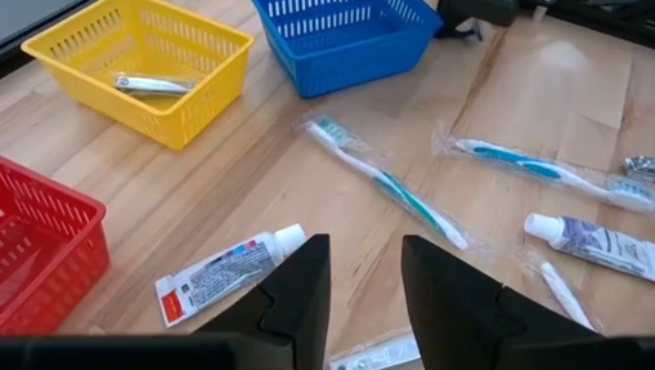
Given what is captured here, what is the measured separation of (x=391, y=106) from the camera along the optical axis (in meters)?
0.394

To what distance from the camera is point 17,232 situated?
0.956 feet

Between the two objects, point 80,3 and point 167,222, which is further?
point 80,3

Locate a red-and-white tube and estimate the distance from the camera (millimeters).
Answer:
[228,273], 272 millimeters

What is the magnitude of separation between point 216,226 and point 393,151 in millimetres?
159

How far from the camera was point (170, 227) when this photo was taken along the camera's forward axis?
0.304m

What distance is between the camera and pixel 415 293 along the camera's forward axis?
3.63 inches

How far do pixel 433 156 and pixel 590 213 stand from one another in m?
0.132

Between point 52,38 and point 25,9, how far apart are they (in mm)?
2076

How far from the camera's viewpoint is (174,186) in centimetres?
32.6

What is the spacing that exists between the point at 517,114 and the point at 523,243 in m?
0.145

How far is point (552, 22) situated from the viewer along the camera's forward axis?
50.0cm

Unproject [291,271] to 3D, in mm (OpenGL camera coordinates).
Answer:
(-7, -17, -83)

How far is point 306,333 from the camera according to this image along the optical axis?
0.231 feet

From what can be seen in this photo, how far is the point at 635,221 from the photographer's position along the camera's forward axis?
32.8 centimetres

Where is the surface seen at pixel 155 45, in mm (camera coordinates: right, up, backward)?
(-170, 137, -408)

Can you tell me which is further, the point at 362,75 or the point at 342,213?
the point at 362,75

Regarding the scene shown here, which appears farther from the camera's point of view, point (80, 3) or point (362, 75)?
point (80, 3)
